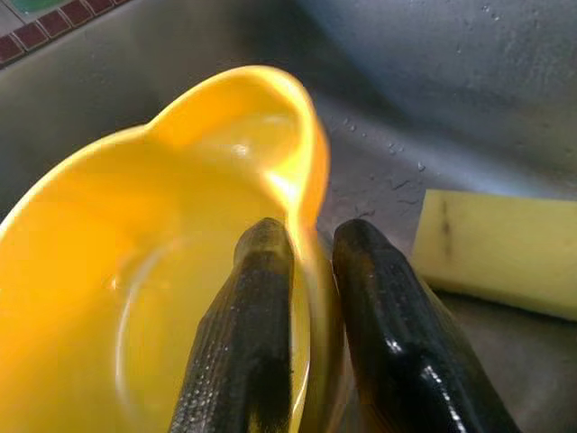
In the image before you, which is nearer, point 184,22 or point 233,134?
point 233,134

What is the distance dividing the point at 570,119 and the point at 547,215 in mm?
53

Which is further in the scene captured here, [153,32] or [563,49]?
[153,32]

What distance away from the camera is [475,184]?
247 millimetres

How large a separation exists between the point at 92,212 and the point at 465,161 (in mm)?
229

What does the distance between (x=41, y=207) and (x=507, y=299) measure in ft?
0.75

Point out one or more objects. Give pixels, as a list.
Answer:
- yellow sponge (496, 253)

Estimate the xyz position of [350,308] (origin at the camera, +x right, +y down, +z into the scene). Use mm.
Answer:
(13, 20, 74)

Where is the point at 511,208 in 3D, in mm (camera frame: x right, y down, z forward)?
(132, -2, 213)

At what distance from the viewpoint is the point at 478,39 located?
0.628 ft

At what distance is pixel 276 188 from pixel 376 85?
7.34 inches

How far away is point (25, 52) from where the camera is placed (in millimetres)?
274

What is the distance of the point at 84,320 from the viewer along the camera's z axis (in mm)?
154

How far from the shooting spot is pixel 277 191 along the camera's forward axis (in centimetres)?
12.9

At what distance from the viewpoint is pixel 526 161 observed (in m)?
0.21

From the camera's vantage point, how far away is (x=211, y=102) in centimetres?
12.0

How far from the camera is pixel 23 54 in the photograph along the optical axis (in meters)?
0.27

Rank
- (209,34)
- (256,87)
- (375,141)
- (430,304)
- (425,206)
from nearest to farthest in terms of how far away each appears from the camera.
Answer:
(430,304)
(256,87)
(425,206)
(375,141)
(209,34)
